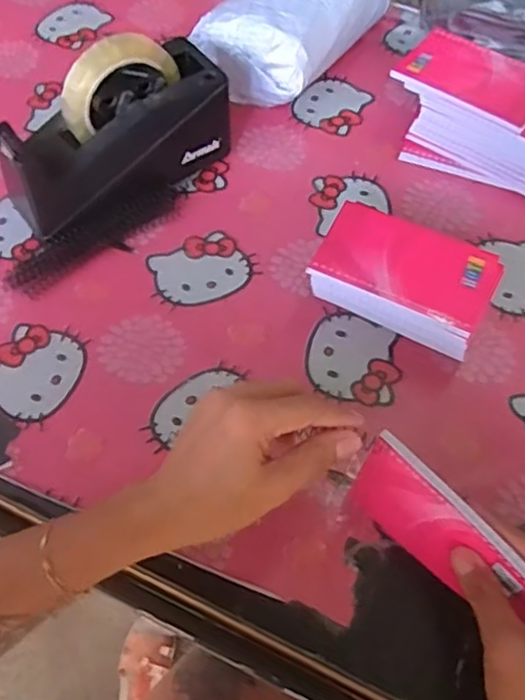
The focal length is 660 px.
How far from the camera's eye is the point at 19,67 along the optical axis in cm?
71.0

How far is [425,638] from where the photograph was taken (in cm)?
42.6

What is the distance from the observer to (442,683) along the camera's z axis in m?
0.417

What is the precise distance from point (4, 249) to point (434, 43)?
445mm

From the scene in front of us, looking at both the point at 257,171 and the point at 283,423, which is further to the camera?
the point at 257,171

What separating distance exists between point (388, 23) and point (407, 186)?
0.258 meters

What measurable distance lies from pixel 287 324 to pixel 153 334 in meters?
0.110

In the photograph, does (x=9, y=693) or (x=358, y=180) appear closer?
(x=358, y=180)

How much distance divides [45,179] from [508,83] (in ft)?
1.386

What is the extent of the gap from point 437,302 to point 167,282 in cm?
22.5

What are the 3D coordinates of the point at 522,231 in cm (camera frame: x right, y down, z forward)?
(23.5, -10.7, 60.0)

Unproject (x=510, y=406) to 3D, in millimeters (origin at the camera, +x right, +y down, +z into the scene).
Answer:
(190, 43, 513)

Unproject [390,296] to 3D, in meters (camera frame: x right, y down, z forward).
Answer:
(0.097, -0.041, 0.501)

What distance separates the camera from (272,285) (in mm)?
565

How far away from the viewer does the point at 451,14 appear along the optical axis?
0.632m

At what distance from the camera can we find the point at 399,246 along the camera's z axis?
0.516 metres

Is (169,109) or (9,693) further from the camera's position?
(9,693)

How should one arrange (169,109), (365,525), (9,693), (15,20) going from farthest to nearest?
(9,693) → (15,20) → (169,109) → (365,525)

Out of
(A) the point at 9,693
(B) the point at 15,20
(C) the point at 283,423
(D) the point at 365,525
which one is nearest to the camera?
(C) the point at 283,423

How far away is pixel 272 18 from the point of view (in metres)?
0.598

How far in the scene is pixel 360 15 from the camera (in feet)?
2.184

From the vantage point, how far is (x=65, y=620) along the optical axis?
127.4 cm

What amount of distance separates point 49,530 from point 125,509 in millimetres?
49
